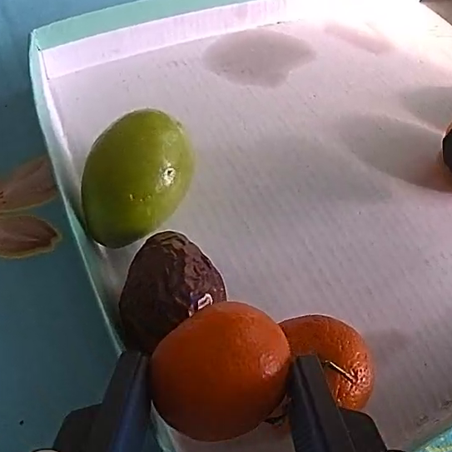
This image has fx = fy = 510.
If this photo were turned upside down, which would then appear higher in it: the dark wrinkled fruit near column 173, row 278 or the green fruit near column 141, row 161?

The dark wrinkled fruit.

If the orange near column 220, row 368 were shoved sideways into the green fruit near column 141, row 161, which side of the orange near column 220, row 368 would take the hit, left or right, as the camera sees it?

Left.

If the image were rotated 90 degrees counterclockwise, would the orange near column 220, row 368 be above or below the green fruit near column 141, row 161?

Above.

